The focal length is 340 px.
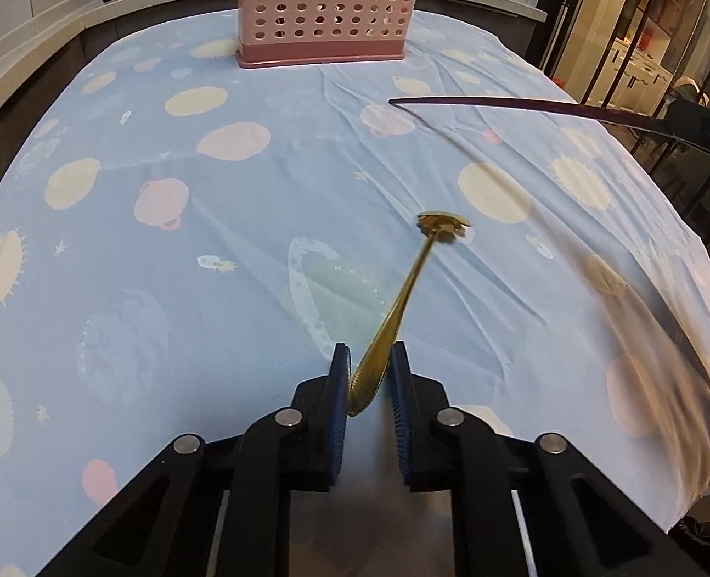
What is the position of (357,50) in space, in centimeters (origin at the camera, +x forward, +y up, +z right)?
(28.3, 24.2, 0.0)

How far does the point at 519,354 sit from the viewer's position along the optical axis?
137 mm

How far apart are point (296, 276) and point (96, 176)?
162 mm

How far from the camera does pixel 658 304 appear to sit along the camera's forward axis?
6.42 inches

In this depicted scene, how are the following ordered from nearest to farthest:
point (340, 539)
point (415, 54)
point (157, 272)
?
point (340, 539), point (157, 272), point (415, 54)

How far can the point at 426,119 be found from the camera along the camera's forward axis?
0.23 meters

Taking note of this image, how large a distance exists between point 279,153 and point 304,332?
11.6 centimetres

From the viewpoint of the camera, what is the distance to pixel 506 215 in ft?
0.61

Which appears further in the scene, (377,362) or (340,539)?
(377,362)

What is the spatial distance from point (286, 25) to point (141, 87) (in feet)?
0.49

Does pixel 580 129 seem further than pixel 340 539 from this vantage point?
Yes

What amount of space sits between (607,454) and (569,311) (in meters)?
0.08

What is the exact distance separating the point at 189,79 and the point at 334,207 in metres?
0.22

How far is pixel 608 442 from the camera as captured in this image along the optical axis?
0.12 metres

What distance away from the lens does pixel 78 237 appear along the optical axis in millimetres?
142

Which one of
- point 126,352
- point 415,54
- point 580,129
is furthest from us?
point 415,54

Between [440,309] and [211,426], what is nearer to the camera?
[211,426]

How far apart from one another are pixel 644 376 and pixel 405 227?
16.5cm

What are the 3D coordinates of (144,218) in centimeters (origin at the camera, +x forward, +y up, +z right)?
(15.4, 3.6, -11.4)

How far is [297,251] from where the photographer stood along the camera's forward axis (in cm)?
15.4

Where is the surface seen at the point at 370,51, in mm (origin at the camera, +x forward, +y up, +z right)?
(290, 247, 14)

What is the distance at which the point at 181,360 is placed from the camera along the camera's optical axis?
0.395ft

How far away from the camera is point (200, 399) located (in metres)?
0.11
